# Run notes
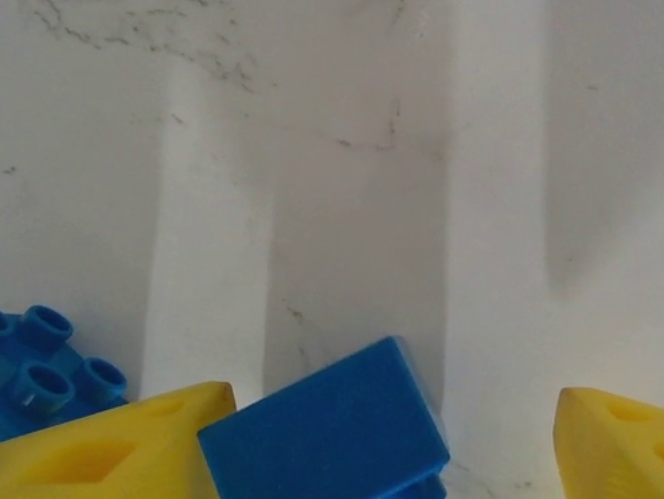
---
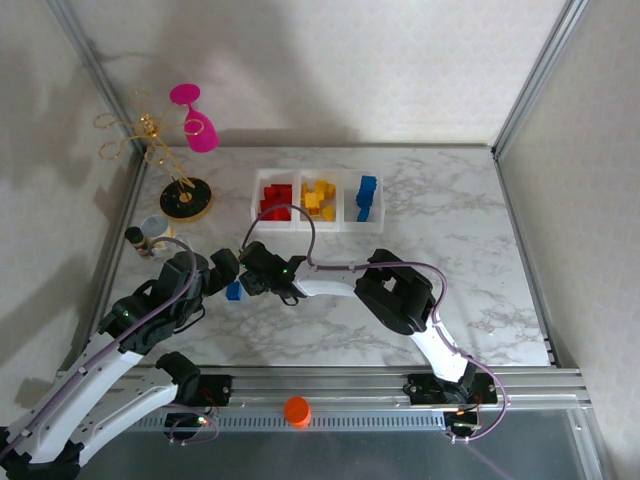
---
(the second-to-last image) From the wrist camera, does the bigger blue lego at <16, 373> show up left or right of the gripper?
left
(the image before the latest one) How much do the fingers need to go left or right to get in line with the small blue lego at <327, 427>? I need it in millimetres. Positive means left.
10
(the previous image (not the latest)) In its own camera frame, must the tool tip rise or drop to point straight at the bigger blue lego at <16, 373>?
up
